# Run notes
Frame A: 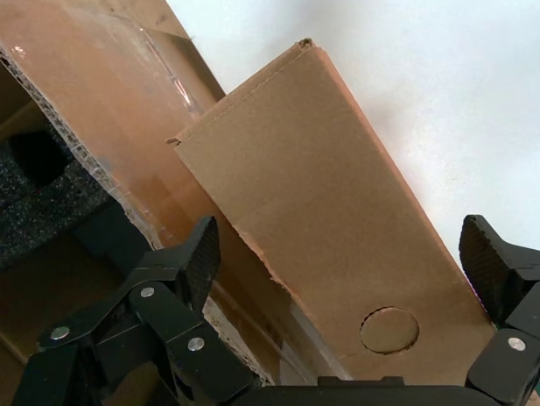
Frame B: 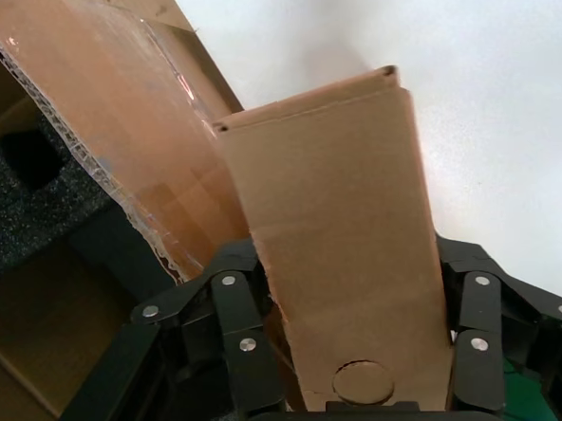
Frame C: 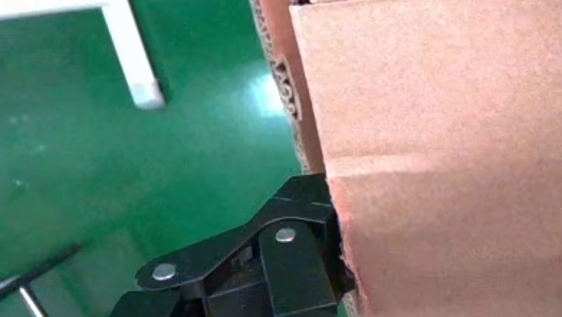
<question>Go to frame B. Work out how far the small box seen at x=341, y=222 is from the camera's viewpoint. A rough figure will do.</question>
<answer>0.12 meters.</answer>
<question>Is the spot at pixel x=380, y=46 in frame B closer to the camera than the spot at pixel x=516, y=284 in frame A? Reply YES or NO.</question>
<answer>NO.</answer>
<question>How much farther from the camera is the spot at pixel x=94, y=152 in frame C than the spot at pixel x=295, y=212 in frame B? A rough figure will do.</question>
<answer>1.68 meters.</answer>
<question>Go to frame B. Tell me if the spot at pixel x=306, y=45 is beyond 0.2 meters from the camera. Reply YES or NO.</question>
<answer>YES.</answer>
